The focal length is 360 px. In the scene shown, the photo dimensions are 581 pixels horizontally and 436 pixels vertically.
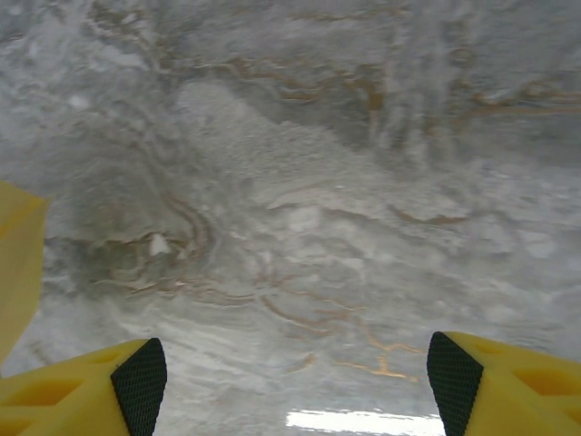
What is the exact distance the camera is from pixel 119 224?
313 millimetres

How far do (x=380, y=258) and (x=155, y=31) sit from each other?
0.859ft

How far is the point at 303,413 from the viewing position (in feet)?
0.73

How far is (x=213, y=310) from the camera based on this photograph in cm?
26.0

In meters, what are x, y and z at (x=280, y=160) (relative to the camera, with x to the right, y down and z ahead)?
(-0.008, -0.039, 0.236)

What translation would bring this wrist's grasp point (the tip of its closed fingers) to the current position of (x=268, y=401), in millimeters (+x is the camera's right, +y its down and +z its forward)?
(-17, 88, 143)

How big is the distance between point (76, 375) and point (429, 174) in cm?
17.8

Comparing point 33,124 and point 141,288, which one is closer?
point 141,288

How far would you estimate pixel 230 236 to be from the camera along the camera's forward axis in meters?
0.25

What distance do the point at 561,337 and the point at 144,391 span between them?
179mm

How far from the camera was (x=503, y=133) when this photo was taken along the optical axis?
0.575 feet

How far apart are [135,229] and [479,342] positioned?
0.929ft

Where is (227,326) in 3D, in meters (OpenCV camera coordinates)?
(-0.046, 0.078, 0.254)

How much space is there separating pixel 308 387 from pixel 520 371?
6.86 inches

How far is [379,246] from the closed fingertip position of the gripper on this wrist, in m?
0.12

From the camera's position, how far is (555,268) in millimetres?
164

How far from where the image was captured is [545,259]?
0.545ft

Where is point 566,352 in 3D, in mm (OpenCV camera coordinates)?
(126, 62, 162)

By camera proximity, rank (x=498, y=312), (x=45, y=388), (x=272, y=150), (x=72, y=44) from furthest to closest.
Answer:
(x=72, y=44)
(x=272, y=150)
(x=498, y=312)
(x=45, y=388)

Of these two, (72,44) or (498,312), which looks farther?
(72,44)

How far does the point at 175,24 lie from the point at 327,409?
30.6 cm

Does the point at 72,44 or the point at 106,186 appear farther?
the point at 72,44

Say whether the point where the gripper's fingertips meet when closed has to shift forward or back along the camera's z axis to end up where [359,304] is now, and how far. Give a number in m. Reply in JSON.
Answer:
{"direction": "forward", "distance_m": 0.115}

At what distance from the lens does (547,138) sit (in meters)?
0.17

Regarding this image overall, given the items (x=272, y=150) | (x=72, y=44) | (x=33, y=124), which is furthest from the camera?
(x=33, y=124)

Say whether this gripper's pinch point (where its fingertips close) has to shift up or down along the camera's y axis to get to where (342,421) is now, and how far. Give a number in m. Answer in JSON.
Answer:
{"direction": "down", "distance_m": 0.087}

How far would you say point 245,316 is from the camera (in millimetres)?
247
